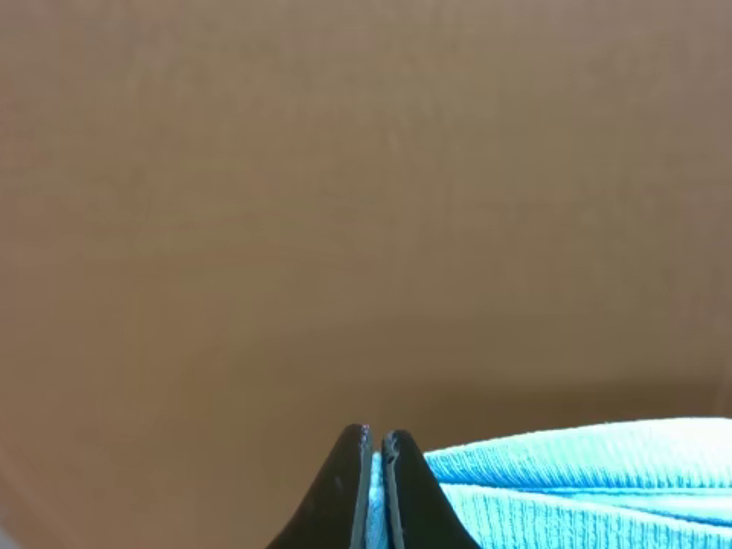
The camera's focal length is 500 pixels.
Prompt: Need depth of the spot at pixel column 238, row 224 from the camera.
Response: About 13.4in

Prompt: Estimate the camera's range to the spot at pixel column 295, row 63.
Response: About 11.4in

Prompt: Please report the distance between the lens and the spot at pixel column 125, row 160.
Response: About 12.7in

Prompt: Give me the depth of the spot at pixel column 165, row 240.
Response: About 13.8in

Prompt: Who's farther from the camera here, the spot at pixel column 202, row 255 or the spot at pixel column 119, row 386?
Response: The spot at pixel column 119, row 386

Prompt: Depth reading at the spot at pixel column 572, row 351?
Response: About 15.4in

